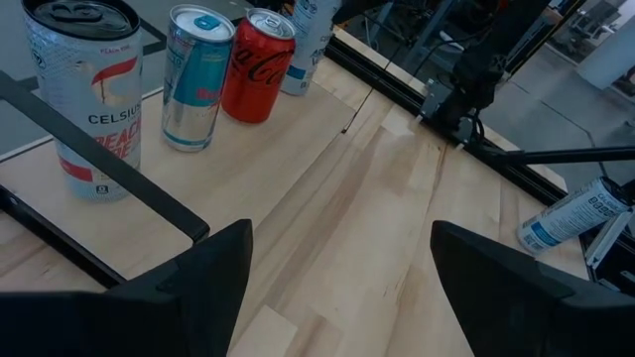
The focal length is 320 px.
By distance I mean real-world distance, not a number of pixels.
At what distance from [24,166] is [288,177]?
0.24m

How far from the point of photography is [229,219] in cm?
31.6

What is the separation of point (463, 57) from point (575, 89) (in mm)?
5773

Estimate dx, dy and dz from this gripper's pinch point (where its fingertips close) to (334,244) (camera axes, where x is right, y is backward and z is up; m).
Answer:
(0.009, -0.297, -0.060)

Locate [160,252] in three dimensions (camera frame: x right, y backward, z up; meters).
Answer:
(-0.135, -0.270, -0.060)

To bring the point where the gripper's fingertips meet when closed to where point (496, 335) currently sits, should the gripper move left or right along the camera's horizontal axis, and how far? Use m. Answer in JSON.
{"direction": "right", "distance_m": 0.032}

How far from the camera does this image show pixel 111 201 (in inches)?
10.96

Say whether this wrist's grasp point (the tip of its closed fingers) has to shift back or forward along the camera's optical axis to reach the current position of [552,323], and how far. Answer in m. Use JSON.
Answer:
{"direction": "back", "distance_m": 0.049}

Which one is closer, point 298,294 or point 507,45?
point 298,294

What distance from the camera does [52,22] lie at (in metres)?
0.17

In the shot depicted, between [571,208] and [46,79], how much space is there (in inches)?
25.24

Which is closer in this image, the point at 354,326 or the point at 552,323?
the point at 552,323

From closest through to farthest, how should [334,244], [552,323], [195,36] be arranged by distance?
[552,323] → [195,36] → [334,244]

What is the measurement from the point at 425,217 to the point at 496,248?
44.6cm

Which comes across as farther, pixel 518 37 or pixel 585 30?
pixel 585 30

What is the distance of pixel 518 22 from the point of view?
54.2 centimetres

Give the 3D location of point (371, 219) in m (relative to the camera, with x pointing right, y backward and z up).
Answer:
(0.074, -0.460, -0.054)

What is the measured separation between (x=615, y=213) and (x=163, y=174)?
606mm

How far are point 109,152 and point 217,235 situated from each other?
0.338 feet

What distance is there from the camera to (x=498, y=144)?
771 millimetres

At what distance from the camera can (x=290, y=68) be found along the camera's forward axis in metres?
0.45

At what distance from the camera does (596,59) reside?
437.7 cm

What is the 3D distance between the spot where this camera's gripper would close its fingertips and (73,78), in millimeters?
184

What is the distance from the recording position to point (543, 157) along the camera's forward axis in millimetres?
642

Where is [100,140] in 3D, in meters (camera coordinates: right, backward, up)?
(-0.152, -0.220, 0.029)

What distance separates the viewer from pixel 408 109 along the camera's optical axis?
2.356 ft

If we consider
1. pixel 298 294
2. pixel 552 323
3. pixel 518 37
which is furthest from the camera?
pixel 518 37
